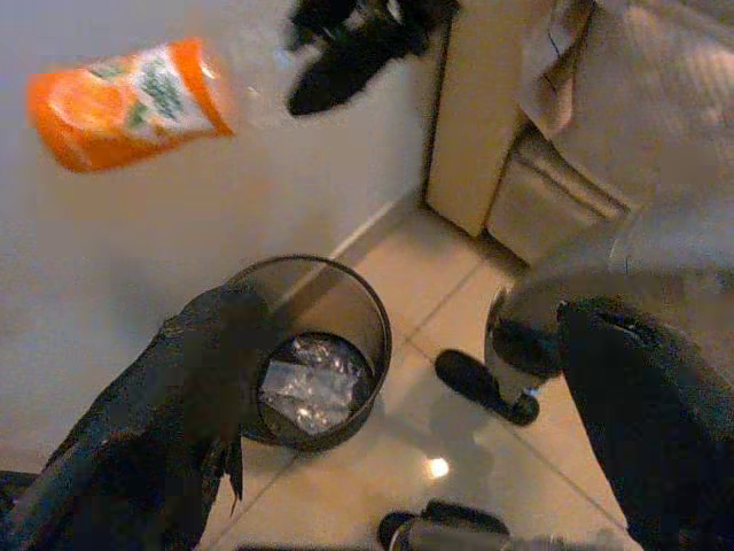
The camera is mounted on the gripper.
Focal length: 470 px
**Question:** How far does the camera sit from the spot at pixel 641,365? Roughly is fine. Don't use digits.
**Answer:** seventy-four millimetres

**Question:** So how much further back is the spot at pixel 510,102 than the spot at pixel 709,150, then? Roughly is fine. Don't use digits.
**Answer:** one hundred eight millimetres

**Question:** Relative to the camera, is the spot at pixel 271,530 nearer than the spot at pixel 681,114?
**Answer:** no

